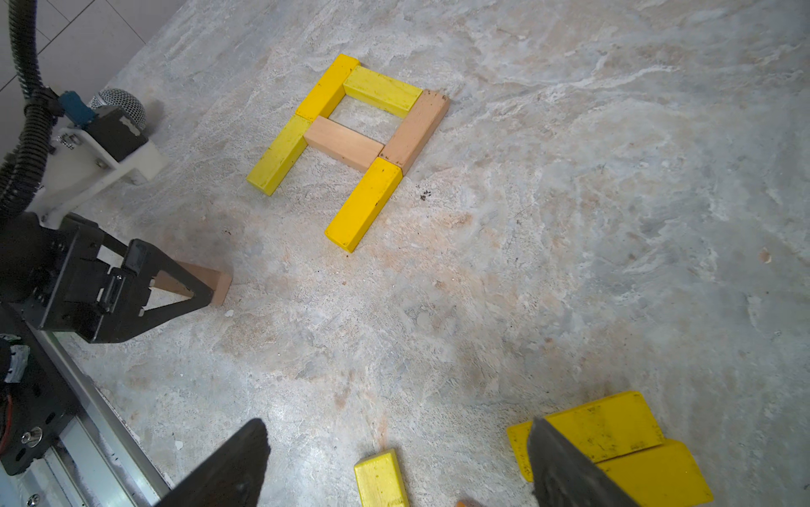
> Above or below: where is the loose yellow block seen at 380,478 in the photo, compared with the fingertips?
below
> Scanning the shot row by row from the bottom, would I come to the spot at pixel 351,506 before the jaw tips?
yes
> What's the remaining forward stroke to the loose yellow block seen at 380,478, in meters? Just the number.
0.056
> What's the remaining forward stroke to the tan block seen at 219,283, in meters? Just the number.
0.187
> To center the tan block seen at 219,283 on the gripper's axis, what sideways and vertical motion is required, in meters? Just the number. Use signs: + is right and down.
[-0.178, 0.054]
